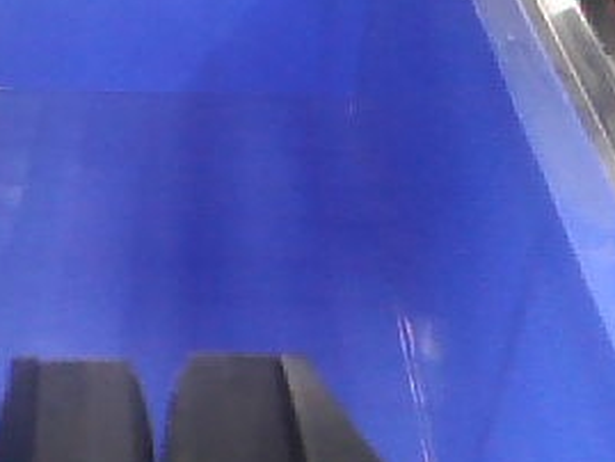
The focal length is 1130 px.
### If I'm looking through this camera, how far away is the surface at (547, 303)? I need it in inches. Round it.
13

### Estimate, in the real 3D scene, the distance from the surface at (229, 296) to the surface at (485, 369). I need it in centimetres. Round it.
16

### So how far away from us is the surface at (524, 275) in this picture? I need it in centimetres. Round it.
36

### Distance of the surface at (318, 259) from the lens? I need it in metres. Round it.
0.55

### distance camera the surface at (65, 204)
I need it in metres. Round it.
0.57

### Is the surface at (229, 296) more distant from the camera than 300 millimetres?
yes

